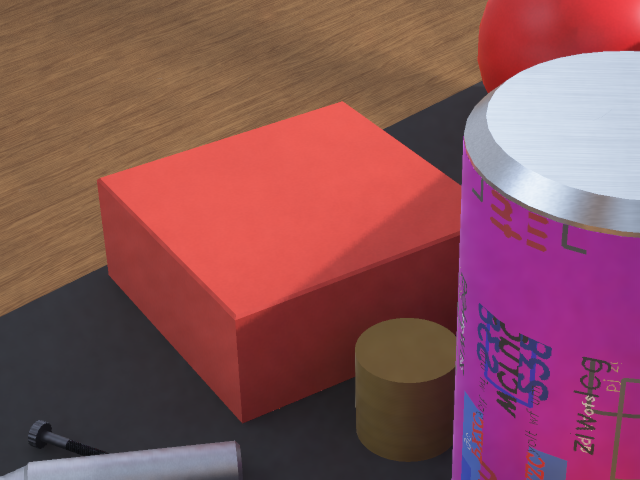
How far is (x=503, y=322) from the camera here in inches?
10.61

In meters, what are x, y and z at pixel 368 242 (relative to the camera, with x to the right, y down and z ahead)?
(0.013, 0.001, 0.393)

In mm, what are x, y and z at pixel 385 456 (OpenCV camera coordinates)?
(17, 56, 372)

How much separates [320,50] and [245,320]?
2.035 m

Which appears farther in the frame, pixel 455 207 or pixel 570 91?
pixel 455 207

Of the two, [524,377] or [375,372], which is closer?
[524,377]

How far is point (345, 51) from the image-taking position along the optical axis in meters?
2.370

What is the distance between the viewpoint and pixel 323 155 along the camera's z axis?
43.3cm

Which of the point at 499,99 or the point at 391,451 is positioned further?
the point at 391,451

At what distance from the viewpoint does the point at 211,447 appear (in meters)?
0.361

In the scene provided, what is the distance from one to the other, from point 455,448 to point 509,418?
0.032 meters

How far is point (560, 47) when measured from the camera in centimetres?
46.2

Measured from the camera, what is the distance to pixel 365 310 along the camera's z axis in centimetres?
39.0

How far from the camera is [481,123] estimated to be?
0.887 ft

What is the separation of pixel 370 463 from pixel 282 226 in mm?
72

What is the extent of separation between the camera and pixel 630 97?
0.904 ft

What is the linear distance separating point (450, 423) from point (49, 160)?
1781 mm
